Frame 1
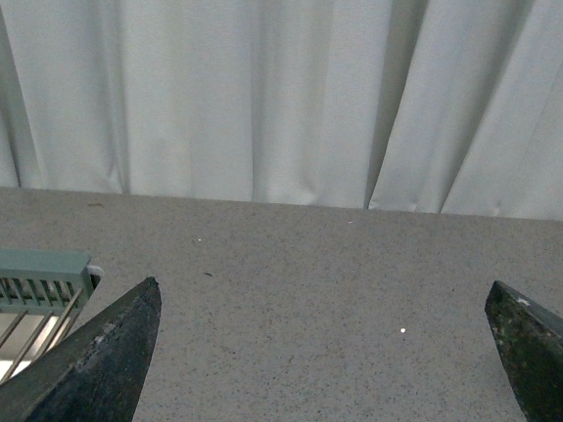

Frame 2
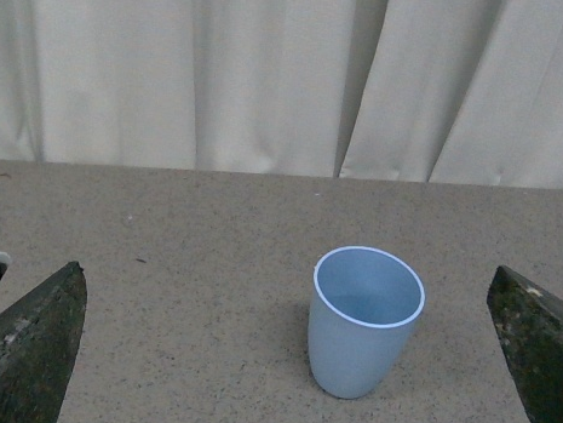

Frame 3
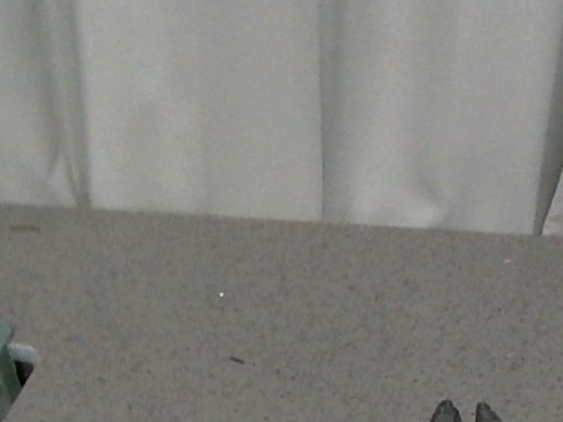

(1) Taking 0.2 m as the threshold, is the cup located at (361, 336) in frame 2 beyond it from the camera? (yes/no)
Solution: yes
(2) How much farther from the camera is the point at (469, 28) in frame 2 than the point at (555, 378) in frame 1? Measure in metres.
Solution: 0.50 m
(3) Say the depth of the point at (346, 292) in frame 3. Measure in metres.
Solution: approx. 0.53 m
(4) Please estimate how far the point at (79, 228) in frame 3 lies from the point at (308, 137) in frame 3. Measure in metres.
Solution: approx. 0.20 m
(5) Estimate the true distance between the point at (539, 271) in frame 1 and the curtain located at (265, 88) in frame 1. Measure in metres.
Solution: approx. 0.48 m
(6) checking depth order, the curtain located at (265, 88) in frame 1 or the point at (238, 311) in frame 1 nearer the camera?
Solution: the point at (238, 311) in frame 1
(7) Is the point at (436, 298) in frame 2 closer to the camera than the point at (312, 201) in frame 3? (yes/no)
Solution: yes
